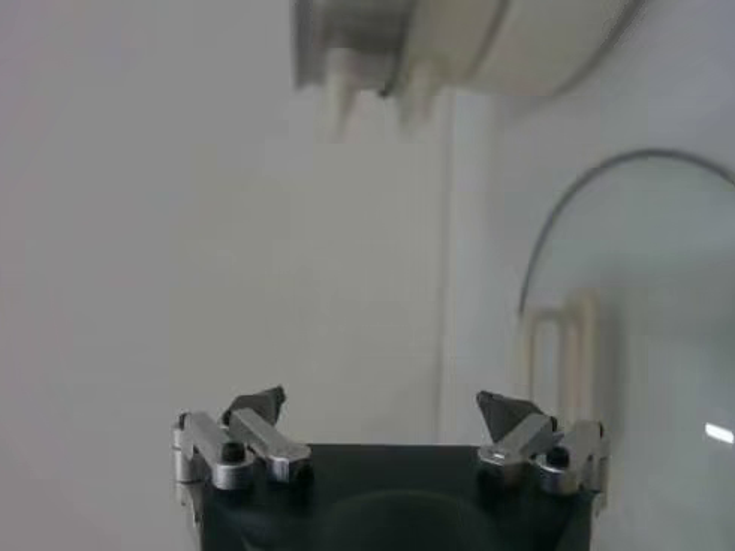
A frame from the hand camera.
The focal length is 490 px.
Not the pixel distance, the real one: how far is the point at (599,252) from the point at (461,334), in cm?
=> 30.3 centimeters.
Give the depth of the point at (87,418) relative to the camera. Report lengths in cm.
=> 68.6 centimeters.
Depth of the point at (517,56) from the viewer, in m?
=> 0.342 meters.
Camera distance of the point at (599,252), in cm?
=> 35.9 centimeters.
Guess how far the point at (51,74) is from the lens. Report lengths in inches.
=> 25.6 inches.
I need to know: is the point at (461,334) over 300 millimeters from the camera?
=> Yes.
